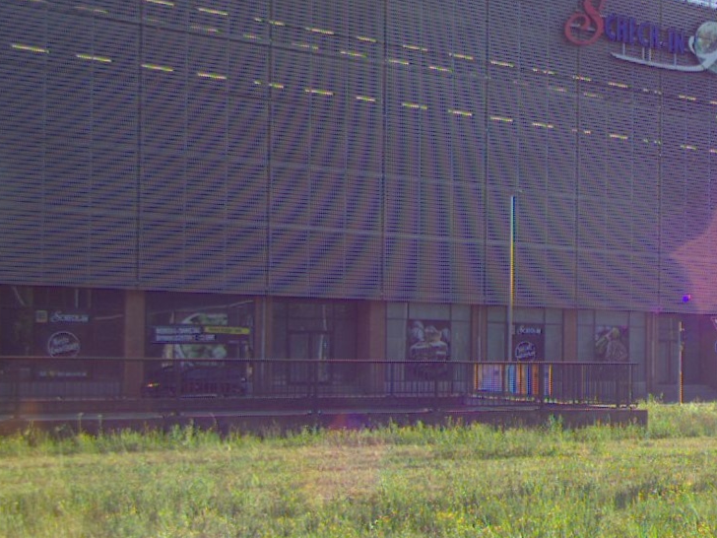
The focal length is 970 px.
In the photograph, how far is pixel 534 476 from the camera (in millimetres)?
10355

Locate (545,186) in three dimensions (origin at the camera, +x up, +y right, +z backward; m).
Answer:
(4.24, 9.74, -50.60)

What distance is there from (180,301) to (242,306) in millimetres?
2620

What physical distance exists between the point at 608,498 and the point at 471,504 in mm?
1663

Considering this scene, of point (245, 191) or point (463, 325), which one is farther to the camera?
point (463, 325)

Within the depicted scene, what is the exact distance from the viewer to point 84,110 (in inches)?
1743

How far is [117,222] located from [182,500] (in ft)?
118

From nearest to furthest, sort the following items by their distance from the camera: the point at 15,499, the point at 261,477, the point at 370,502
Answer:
the point at 370,502 < the point at 15,499 < the point at 261,477

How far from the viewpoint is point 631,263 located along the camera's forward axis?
52.0 meters

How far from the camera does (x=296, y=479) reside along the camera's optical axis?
1127 centimetres

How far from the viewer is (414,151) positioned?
4842cm

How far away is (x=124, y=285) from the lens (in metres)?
44.7

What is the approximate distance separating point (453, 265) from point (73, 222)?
16856 mm

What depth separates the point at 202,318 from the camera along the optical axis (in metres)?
45.6

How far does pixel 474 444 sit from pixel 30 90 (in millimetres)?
33215

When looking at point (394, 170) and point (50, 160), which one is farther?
point (394, 170)

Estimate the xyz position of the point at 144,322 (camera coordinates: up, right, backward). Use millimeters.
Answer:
(-2305, -8850, -44882)

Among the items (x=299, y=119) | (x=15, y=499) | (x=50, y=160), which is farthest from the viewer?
(x=299, y=119)

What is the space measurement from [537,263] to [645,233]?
280 inches

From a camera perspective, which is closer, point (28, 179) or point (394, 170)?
point (28, 179)

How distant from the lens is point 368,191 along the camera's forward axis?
4760 centimetres

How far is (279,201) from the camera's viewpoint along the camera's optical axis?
46768 millimetres

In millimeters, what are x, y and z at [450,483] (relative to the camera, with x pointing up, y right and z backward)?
(-2177, 963, -10227)
